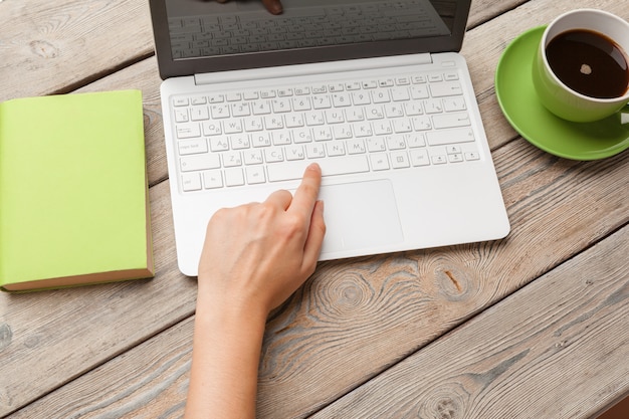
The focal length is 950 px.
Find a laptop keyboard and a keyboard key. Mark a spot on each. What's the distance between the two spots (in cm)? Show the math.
Laptop keyboard: pixel (322, 131), depth ≈ 87.8 cm
Keyboard key: pixel (450, 137), depth ≈ 88.8 cm
Gap in the image plane ≈ 12.0 cm
Depth gap = 88.8 - 87.8 = 1.0 cm
Straight-line distance = √(gap in the image plane² + depth gap²) = √(12.0² + 1.0²) = 12.0 cm
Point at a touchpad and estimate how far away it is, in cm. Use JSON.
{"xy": [360, 216], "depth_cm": 85.9}
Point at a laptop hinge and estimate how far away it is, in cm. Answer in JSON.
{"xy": [310, 69], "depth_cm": 89.2}
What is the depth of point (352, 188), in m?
0.865
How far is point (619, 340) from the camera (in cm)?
85.6
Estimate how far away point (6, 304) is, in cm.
83.6
